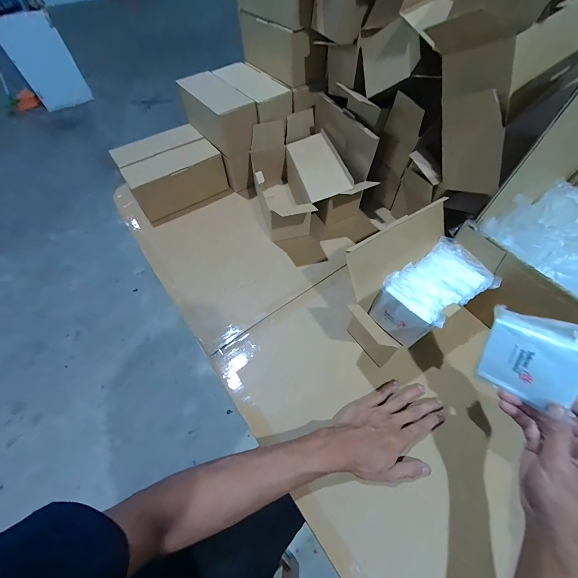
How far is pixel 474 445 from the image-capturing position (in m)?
0.403

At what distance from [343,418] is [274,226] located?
385 mm

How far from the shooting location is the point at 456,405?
0.438m

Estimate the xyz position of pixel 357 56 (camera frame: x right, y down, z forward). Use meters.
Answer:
(0.132, -0.449, 0.523)

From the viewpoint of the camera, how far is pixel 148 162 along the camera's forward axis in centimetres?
64.8

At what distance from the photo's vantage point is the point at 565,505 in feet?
0.837

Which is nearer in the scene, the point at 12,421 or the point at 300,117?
the point at 300,117

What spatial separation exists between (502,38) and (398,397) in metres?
0.474

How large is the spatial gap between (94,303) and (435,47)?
165.5 centimetres

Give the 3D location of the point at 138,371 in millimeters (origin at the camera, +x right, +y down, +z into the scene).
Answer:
(-685, 376, 1233)

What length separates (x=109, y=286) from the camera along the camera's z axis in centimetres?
147.3

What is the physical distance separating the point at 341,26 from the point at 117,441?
1502mm

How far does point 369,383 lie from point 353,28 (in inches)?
25.07

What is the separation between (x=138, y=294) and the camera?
148.0cm

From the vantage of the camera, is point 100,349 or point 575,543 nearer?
point 575,543

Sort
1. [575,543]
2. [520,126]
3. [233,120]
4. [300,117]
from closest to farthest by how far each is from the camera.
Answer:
[575,543] → [520,126] → [233,120] → [300,117]

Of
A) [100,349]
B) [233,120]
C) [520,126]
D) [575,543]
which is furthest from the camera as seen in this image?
[100,349]

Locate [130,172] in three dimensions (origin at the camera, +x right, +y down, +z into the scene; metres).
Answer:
(-0.369, -0.271, 0.631)

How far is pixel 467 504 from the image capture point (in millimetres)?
371

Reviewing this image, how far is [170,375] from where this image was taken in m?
1.201

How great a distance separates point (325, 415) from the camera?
0.425 meters

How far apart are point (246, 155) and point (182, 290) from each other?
14.80 inches

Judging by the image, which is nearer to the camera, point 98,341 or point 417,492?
point 417,492
